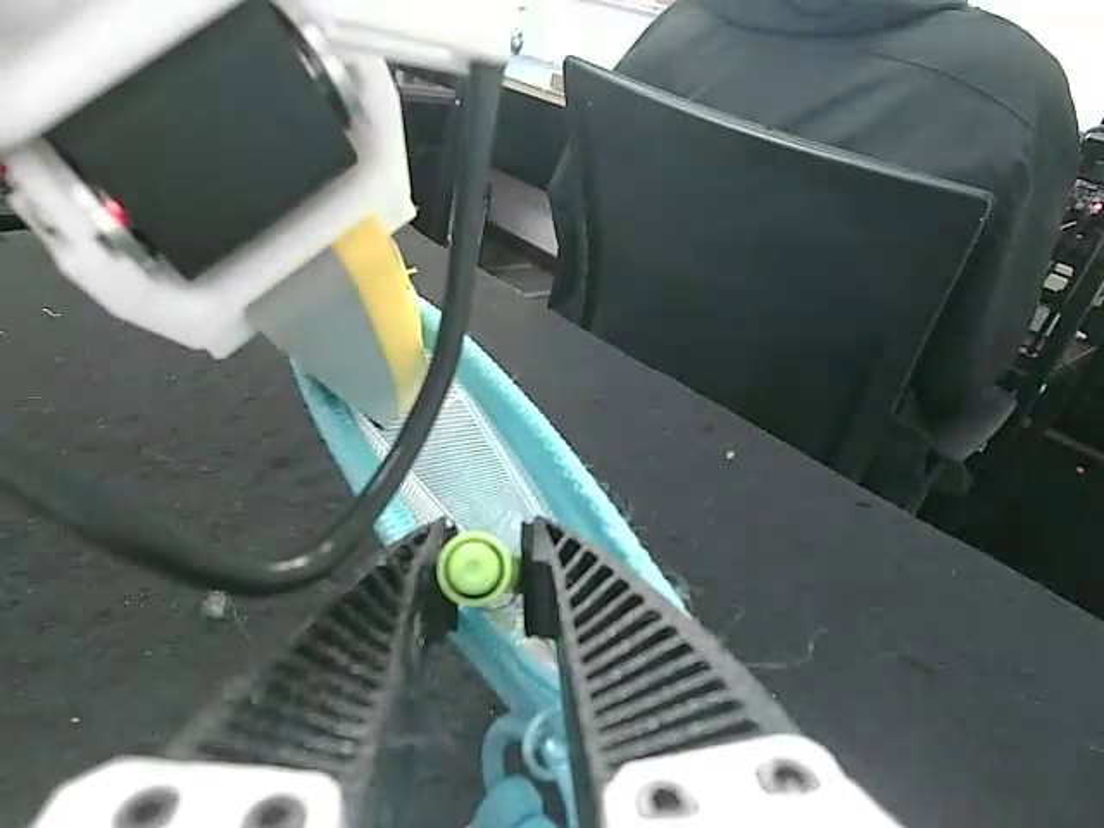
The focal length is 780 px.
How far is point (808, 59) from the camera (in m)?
0.70
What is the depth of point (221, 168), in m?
0.10
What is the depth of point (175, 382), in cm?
42.8
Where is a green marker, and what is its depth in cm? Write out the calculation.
Pixel: (476, 568)
Edge pixels: (437, 569), (516, 569)
Apparent size = 516 - 437 = 79 px
Physical size ≈ 1.3 cm
Depth = focal length × physical size / apparent size = 780 × 1.3 / 79 = 12.8 cm
